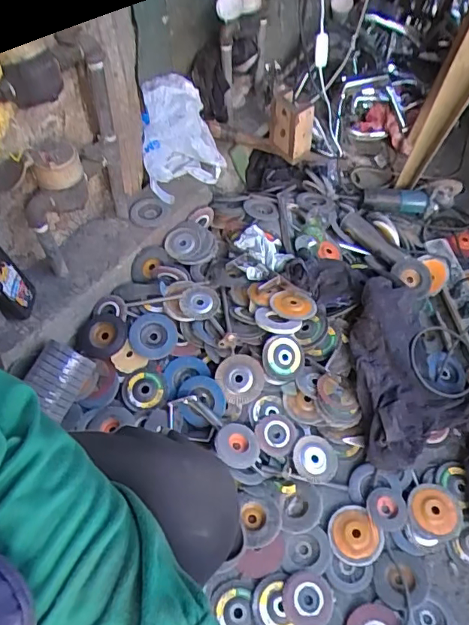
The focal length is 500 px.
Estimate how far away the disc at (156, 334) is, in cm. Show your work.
Edge pixels: (128, 336), (177, 336)
Physical size: about 10.2 cm
Apparent size = 177 - 128 = 49 px
Depth = focal length * physical size / apparent size = 500 * 10.2 / 49 = 104.1 cm
